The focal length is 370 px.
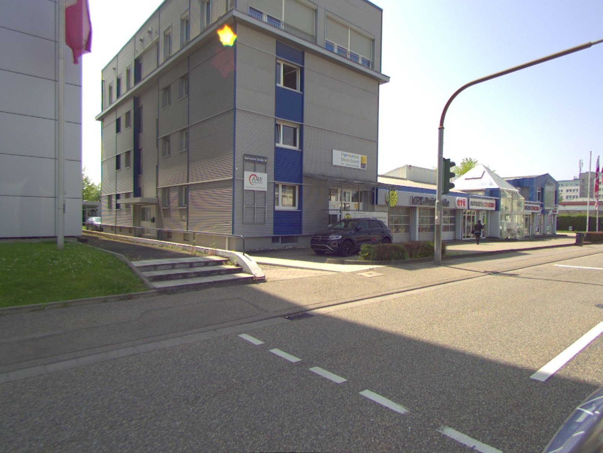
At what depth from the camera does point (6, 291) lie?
5.67 meters

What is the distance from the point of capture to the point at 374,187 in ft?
75.5

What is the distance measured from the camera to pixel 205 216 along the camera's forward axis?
1828 centimetres

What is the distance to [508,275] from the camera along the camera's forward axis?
35.8 feet

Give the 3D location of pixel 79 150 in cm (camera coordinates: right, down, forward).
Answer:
(-730, -239, 1202)

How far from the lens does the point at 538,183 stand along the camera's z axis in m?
43.2

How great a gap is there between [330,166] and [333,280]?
1243cm

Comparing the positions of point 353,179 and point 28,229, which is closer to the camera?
point 28,229

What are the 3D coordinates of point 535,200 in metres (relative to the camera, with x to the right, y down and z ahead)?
(25.59, -2.72, 41.82)

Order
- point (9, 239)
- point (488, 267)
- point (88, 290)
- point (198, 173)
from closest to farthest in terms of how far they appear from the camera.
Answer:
point (88, 290), point (9, 239), point (488, 267), point (198, 173)

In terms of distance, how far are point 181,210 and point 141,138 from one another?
28.4ft

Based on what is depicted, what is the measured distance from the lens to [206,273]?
7.97m

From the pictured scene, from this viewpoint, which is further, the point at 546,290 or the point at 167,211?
the point at 167,211

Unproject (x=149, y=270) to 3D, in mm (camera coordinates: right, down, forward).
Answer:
(-3165, 869, 7657)

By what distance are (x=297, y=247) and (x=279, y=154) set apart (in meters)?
4.43

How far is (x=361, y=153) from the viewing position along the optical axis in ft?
72.5

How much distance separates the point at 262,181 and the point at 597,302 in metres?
12.9

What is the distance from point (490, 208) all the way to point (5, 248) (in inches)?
1364

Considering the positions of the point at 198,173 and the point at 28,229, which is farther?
the point at 198,173

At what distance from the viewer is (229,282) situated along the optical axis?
7.71m

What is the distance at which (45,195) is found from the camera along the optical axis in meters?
11.4

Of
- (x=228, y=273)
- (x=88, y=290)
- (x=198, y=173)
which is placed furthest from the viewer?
(x=198, y=173)

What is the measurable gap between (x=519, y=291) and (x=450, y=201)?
2119cm
